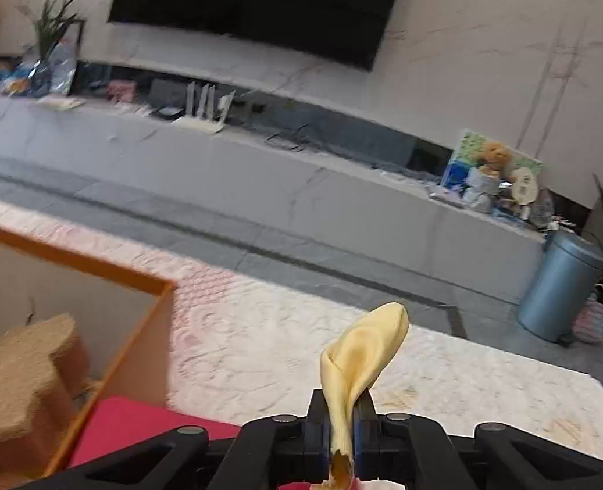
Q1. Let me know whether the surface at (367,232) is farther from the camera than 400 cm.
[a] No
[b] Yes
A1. [a]

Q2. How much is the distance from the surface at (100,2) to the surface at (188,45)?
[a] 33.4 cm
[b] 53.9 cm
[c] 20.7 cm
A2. [b]

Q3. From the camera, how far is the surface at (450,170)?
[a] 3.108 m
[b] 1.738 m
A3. [b]

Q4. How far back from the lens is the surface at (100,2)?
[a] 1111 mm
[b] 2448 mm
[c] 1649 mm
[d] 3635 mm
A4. [c]

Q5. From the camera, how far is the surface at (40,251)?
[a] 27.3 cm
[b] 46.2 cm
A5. [a]

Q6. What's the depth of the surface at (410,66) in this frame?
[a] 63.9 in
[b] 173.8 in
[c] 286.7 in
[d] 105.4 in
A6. [a]

